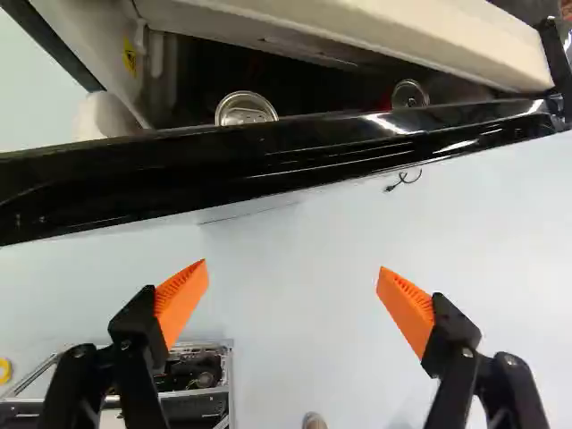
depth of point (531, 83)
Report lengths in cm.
About 19.7 cm
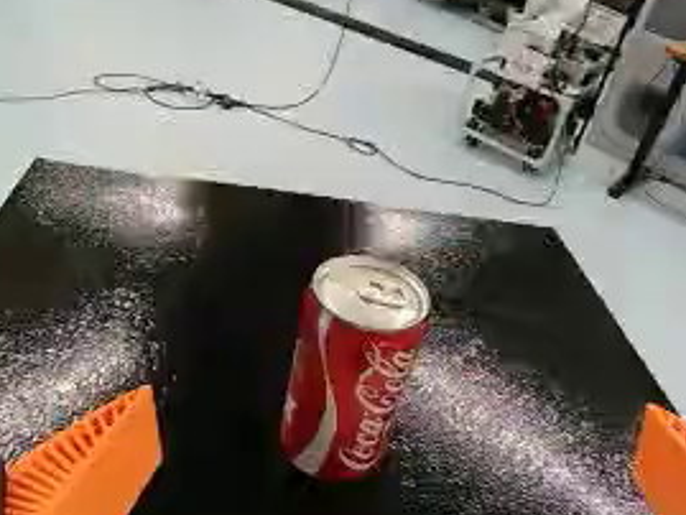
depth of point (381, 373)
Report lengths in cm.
About 27.5 cm
